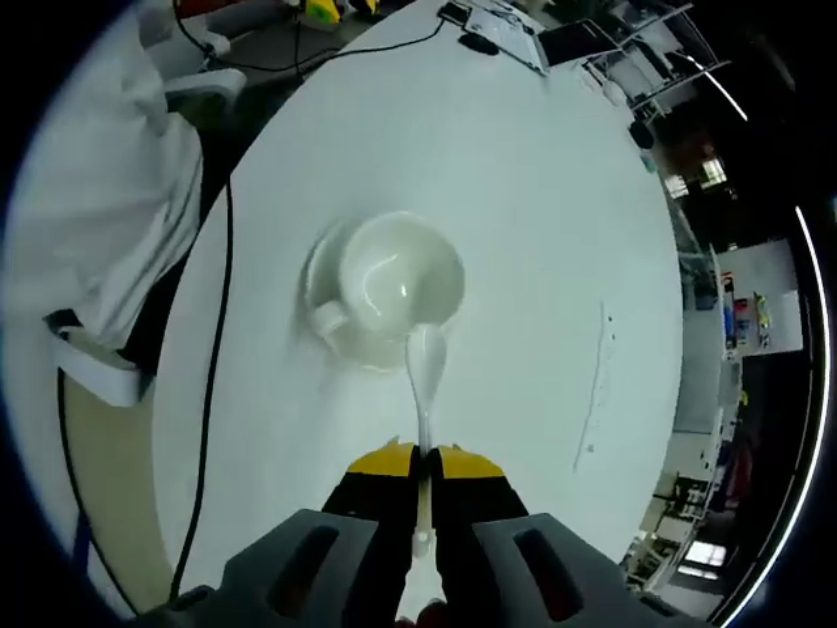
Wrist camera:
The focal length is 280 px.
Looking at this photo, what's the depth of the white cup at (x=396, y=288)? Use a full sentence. The white cup at (x=396, y=288) appears at a camera distance of 25.2 cm.
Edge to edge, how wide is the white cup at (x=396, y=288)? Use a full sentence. The width of the white cup at (x=396, y=288) is 9.2 cm.
